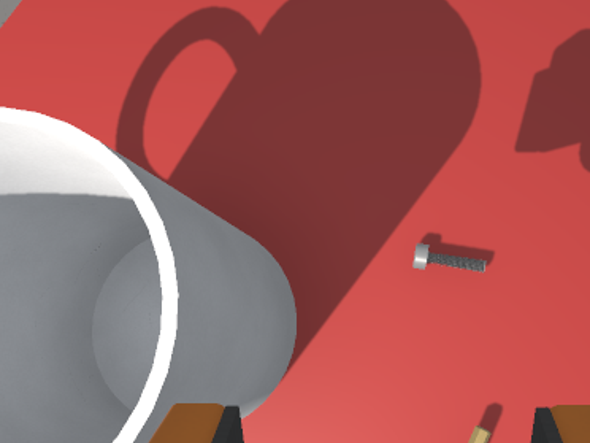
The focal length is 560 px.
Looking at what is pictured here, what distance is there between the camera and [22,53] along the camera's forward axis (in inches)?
10.37

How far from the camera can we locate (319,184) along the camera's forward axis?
8.91 inches

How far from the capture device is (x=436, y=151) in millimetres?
220

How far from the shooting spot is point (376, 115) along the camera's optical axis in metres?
0.228

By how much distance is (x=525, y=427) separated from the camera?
192 mm

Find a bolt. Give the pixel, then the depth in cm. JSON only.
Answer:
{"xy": [455, 262], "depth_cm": 20.3}

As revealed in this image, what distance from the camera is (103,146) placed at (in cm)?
11.7

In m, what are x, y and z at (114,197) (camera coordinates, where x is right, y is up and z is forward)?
(-0.054, 0.007, 0.182)

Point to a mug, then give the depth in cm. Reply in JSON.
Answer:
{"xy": [42, 319], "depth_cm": 20.0}

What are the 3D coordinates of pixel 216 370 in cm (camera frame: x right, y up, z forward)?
(-1.8, -3.5, 13.3)

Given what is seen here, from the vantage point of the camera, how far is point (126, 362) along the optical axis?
8.78 inches

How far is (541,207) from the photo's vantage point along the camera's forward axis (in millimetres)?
207
